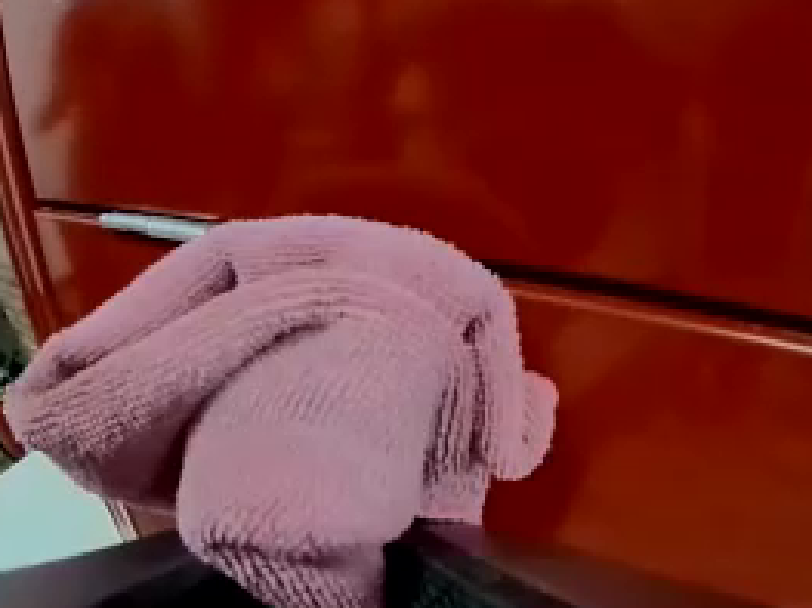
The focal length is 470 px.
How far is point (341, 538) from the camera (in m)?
0.055
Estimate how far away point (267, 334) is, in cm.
6.6
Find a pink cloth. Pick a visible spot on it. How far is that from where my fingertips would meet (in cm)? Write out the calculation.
Where the fingertips would meet: pixel (314, 494), depth: about 10.7 cm
Pink cloth: pixel (304, 384), depth: about 6.2 cm
Ahead = object depth - fingertip depth = 6.2 - 10.7 = -4.5 cm
Right of the fingertips: about 0.2 cm
Down from the fingertips: about -3.8 cm
Total distance = sqrt(ahead^2 + right^2 + down^2) = sqrt((-4.5)^2 + 0.2^2 + (-3.8)^2) = 5.9 cm
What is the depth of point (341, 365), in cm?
6.2
